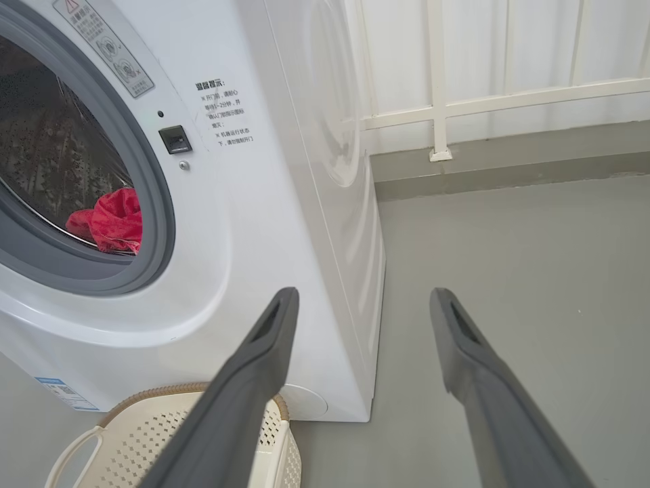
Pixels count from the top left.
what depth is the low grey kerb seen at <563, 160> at Approximately 95.6 centimeters.
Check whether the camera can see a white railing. Yes.
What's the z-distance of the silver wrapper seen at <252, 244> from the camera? Silver wrapper not visible.
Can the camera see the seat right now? No.
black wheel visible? No.
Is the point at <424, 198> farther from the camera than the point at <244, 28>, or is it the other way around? The point at <424, 198>.
